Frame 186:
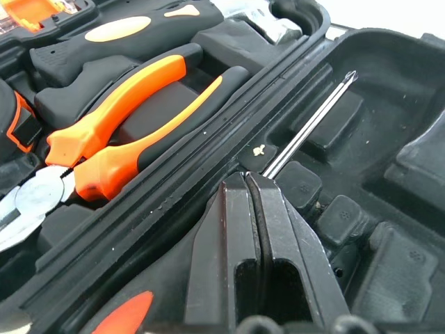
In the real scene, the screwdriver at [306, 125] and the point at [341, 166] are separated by 26 millimetres, point to point.
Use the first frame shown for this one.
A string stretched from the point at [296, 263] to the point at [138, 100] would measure 109 millimetres.
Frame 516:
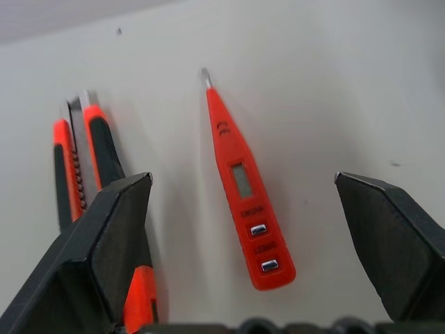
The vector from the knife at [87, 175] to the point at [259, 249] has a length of 98 millimetres.
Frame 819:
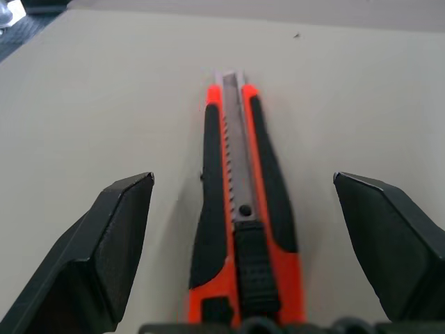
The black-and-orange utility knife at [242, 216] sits 101 millimetres from the camera.
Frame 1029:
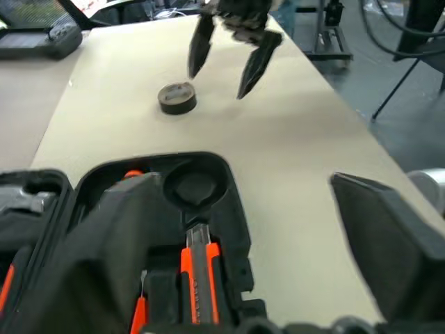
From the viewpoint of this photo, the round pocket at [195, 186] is 234 millimetres away.
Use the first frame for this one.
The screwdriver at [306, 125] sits 129 millimetres from the camera.
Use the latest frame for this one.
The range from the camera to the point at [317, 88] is 358 millimetres.
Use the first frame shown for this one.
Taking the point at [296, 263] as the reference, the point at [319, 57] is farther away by 81 millimetres.
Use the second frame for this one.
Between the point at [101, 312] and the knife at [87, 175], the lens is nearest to the point at [101, 312].
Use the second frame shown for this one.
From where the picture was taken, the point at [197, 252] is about 123 millimetres away.
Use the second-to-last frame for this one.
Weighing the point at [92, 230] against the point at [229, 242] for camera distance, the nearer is the point at [92, 230].
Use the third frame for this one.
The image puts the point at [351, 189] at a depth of 91 millimetres.
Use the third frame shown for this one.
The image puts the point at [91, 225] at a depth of 64 millimetres.
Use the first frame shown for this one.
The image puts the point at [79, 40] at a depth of 147 millimetres.
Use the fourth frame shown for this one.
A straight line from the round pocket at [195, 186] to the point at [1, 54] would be 530 millimetres long.
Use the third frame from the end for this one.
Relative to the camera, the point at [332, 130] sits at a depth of 136 millimetres.
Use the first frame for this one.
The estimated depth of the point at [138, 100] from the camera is 134 millimetres.
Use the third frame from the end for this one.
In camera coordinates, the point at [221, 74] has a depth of 161 millimetres.
